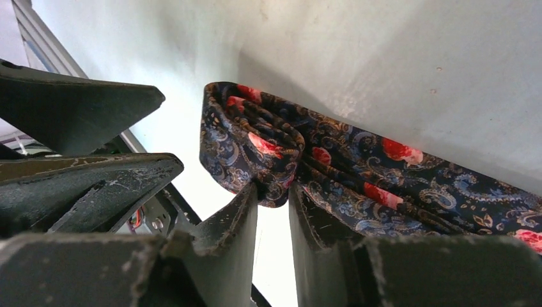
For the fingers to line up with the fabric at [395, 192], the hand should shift 57 mm right.
